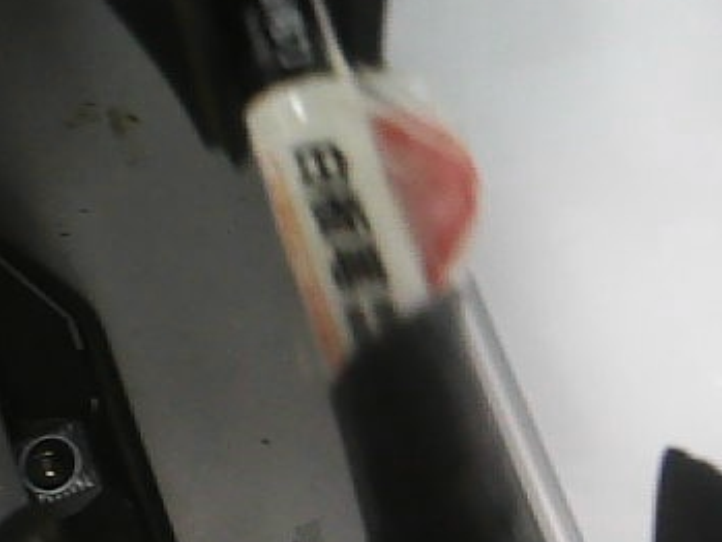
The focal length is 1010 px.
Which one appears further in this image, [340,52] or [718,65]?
[718,65]

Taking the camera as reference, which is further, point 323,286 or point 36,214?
point 36,214

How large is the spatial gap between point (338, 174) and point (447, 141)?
0.03m

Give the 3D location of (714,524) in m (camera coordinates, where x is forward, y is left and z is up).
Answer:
(0.100, -0.035, -0.025)

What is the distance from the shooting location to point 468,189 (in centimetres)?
14.6

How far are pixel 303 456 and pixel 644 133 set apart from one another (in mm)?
673

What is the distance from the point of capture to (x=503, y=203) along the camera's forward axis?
378 mm

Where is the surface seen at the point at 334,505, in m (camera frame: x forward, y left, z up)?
(0.957, 0.026, -0.223)

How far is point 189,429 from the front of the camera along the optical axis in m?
0.95

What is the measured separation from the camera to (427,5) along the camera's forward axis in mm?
390

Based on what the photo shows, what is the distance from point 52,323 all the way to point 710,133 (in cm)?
69.7

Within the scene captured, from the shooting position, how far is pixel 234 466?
37.65 inches

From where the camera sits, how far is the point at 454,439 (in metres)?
0.10

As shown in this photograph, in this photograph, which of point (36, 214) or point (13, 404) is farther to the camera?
point (36, 214)

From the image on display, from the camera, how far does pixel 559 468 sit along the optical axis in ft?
1.26

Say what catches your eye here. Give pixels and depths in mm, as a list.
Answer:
- cap (445, 503): 103 mm

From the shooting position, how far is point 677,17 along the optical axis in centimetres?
32.9

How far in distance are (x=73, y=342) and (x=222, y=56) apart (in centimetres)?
80.7
